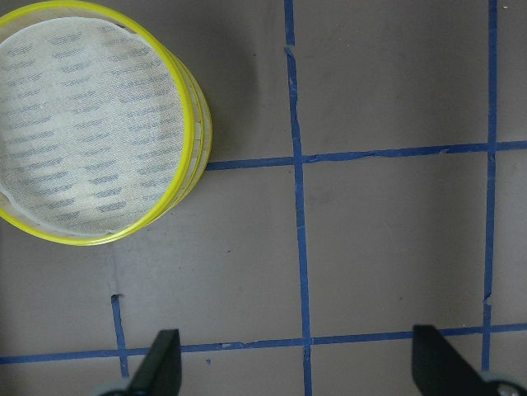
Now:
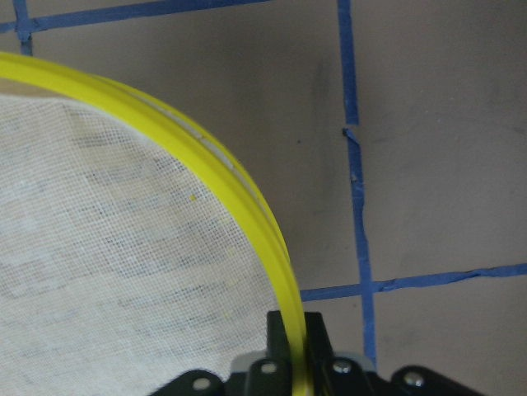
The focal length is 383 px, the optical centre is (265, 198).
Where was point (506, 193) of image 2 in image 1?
[393, 98]
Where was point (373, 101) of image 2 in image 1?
[304, 30]
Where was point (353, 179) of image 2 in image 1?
[290, 83]
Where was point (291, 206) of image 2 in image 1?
[248, 99]
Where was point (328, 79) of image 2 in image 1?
[275, 13]
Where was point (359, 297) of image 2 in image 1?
[292, 166]
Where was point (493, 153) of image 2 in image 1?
[384, 70]
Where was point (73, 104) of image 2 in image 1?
out of view
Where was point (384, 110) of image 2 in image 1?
[312, 36]
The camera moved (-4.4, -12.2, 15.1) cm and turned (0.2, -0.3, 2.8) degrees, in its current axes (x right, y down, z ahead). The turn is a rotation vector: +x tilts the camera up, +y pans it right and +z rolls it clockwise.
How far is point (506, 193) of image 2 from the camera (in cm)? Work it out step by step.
In image 1: (393, 98)
Lens distortion: small
Without the rotation = (393, 98) rotated by (-0.2, 0.3, -2.8) degrees = (390, 93)
Shift in x = 390 - 506 = -116 px
Pixels from centre = 390 - 265 = 125 px
Depth = (focal length * move right - pixels from centre * move ahead) / shift = (383 * (-4.4) - 125 * 15.1) / (-116) = (-1685.2 - 1887.5) / (-116) = -3572.7 / (-116) = 30.8 cm
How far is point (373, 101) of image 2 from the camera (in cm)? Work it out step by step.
In image 1: (304, 30)
Lens distortion: small
Without the rotation = (304, 30) rotated by (-0.2, 0.3, -2.8) degrees = (298, 30)
Shift in x = 298 - 373 = -75 px
Pixels from centre = 298 - 265 = 33 px
Depth = (focal length * move right - pixels from centre * move ahead) / shift = (383 * (-4.4) - 33 * 15.1) / (-75) = (-1685.2 - 498.3) / (-75) = -2183.5 / (-75) = 29.1 cm
